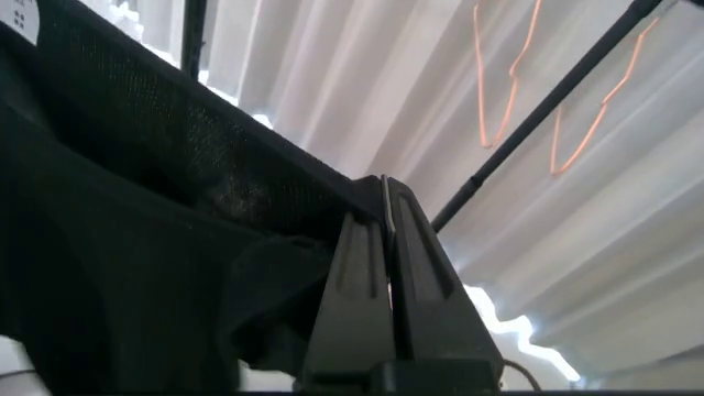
Q1. quick q: the spot at pixel (388, 21) farther from cam than the spot at pixel (287, 105)?
A. No
B. Yes
A1. A

Q2. Which is nearest the camera out of the spot at pixel (279, 62) and the spot at pixel (673, 297)?
A. the spot at pixel (279, 62)
B. the spot at pixel (673, 297)
A2. B

Q3. Give me the depth of the spot at pixel (547, 240).
A. 2.59 m
B. 1.20 m
C. 0.56 m
A3. B

Q4. Find the distance between the spot at pixel (531, 307) and the camera.
A. 0.76 m
B. 1.36 m
C. 2.42 m
A4. B

